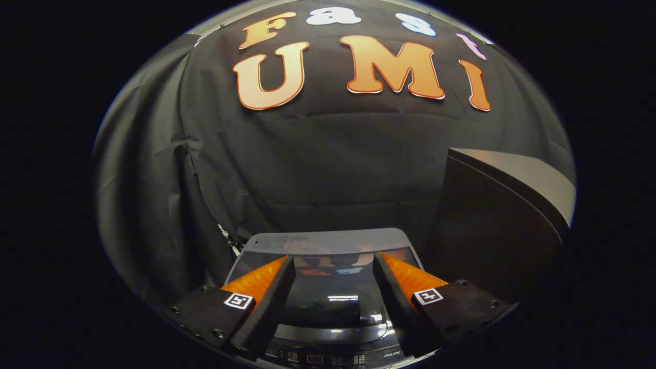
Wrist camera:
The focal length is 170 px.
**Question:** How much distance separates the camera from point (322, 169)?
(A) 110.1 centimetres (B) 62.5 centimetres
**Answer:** B

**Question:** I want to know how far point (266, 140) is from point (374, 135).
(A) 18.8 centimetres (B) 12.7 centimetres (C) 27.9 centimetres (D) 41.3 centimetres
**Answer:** D

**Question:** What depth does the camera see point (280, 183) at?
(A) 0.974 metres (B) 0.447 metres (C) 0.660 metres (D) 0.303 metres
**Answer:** C

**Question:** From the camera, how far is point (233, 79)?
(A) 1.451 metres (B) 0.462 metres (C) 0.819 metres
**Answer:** B

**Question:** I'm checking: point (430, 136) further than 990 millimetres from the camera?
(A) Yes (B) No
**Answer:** B

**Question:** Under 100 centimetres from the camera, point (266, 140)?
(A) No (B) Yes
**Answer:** B

